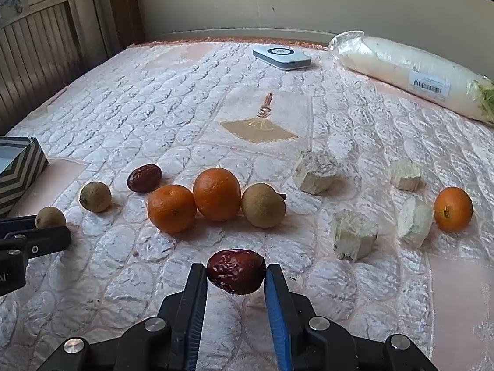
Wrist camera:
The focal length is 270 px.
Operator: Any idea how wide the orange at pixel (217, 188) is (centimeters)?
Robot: Side to side, the width of the orange at pixel (217, 188) is about 2.9 cm.
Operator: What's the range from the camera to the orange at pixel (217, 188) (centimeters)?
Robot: The range from the camera to the orange at pixel (217, 188) is 16.2 cm.
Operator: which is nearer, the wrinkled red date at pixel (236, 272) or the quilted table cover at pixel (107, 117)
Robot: The nearer to the camera, of the wrinkled red date at pixel (236, 272) and the quilted table cover at pixel (107, 117), is the wrinkled red date.
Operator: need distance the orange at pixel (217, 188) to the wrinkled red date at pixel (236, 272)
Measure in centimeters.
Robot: The distance of the orange at pixel (217, 188) from the wrinkled red date at pixel (236, 272) is about 6.2 cm.
